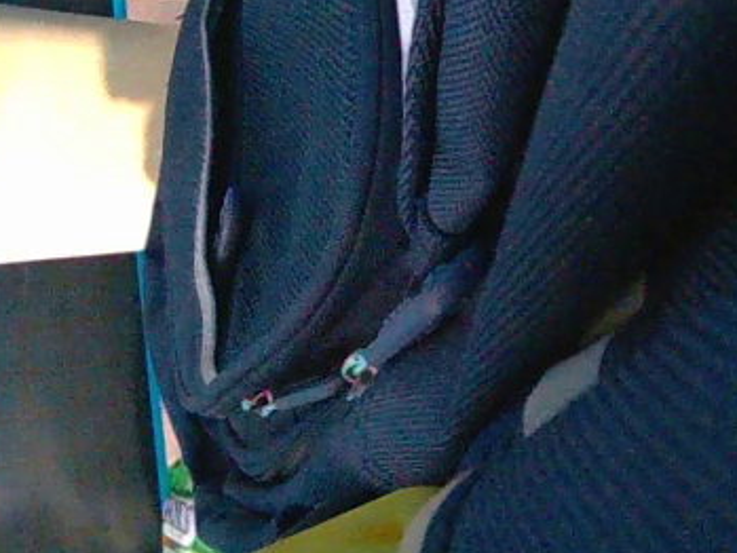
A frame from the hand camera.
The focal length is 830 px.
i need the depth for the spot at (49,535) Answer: 73.1 centimetres.
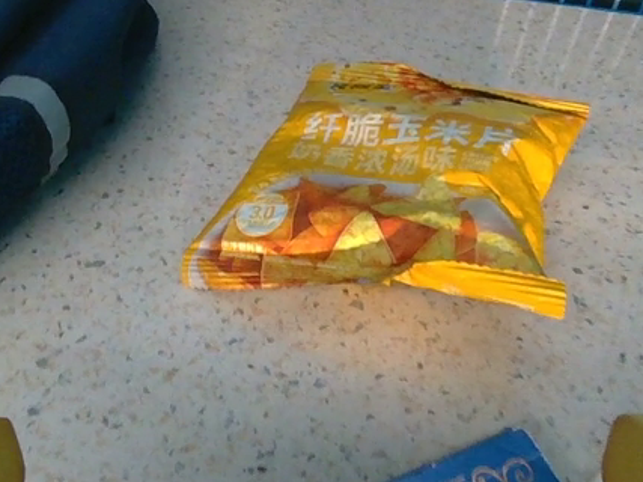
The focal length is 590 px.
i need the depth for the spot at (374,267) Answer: 20.7 centimetres.
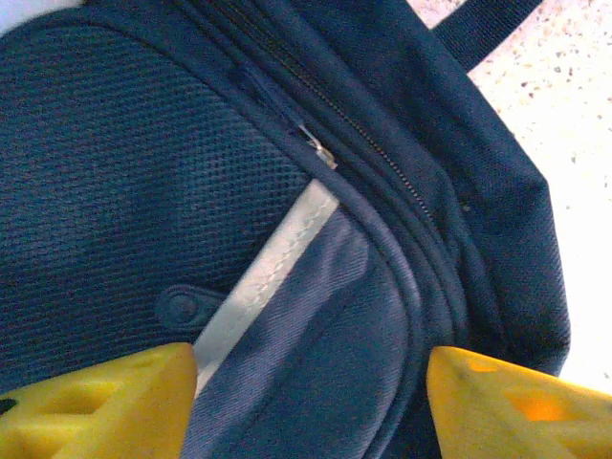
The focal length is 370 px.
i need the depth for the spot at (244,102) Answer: 10.0 centimetres.
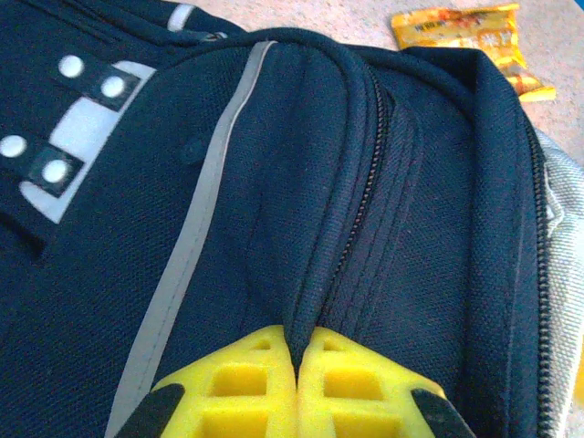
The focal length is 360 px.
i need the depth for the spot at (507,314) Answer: 8.1 centimetres.
